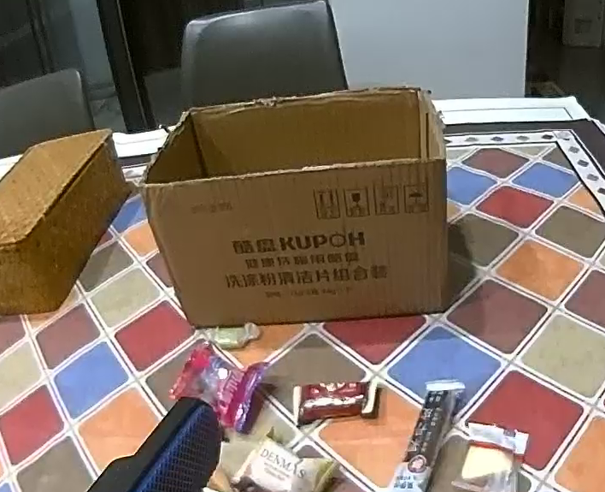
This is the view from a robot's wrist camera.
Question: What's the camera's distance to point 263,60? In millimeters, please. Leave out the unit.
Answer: 1182

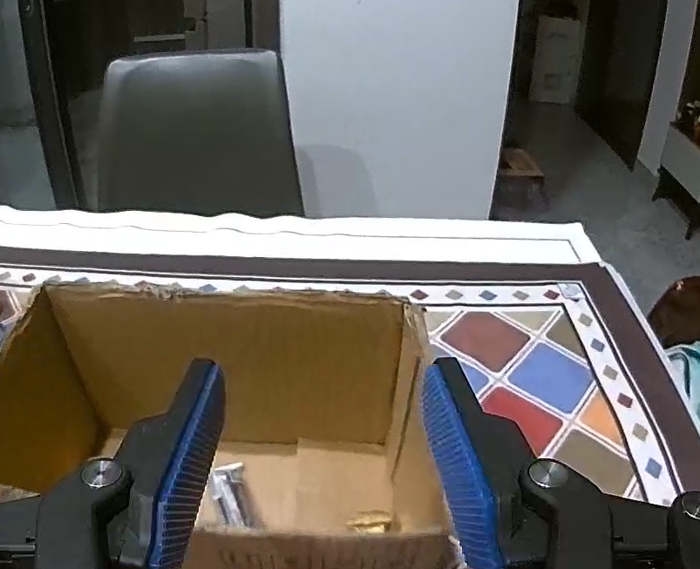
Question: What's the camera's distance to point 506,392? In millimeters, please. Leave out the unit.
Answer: 444

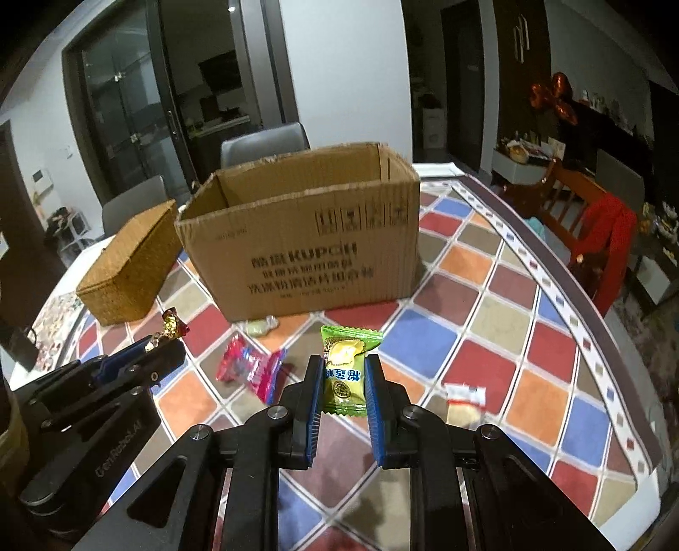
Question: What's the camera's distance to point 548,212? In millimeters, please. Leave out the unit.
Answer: 601

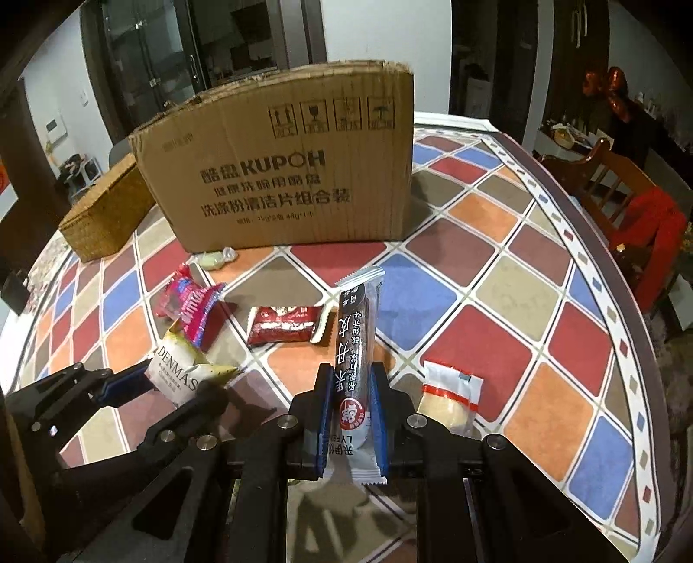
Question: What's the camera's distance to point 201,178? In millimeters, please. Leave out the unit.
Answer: 176

